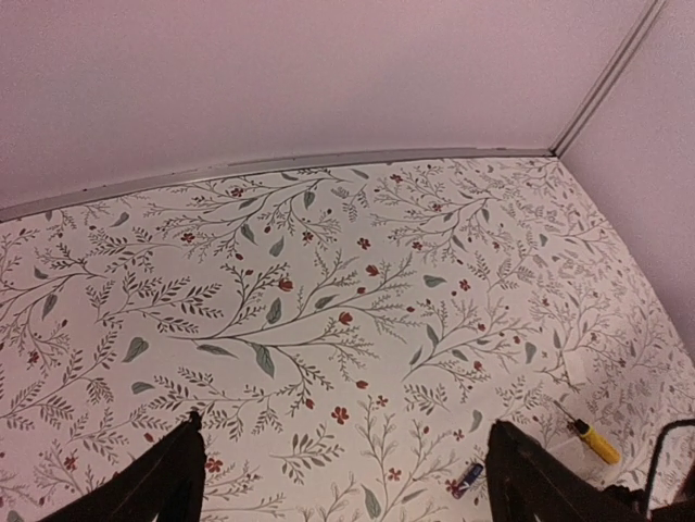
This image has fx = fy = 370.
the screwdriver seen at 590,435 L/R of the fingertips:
right
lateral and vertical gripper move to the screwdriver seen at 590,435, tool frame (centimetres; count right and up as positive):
(31, -27)
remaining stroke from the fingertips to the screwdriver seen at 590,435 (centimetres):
17
